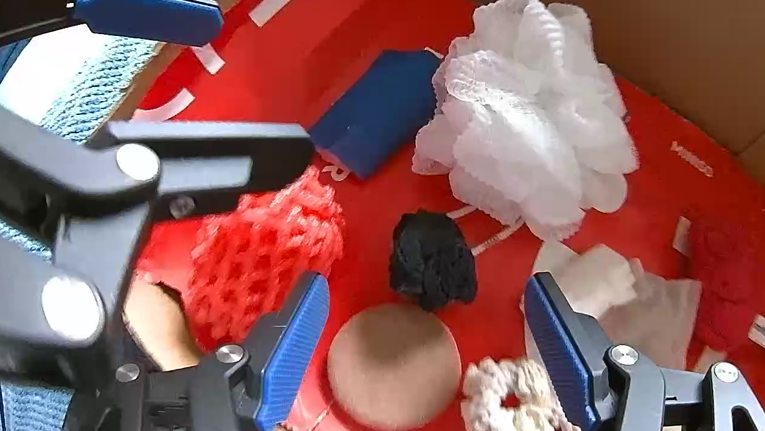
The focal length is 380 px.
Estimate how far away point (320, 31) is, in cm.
18.3
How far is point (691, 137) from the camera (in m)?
0.189
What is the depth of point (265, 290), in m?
0.111
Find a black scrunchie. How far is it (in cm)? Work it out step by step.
Position in the image: (432, 260)
Edges: (433, 212), (433, 311)
Size in the image = 311 − 212 = 99 px
Real size ≈ 3.7 cm
Depth = focal length × real size ÷ size in the image = 380 × 3.7 ÷ 99 = 14.2 cm
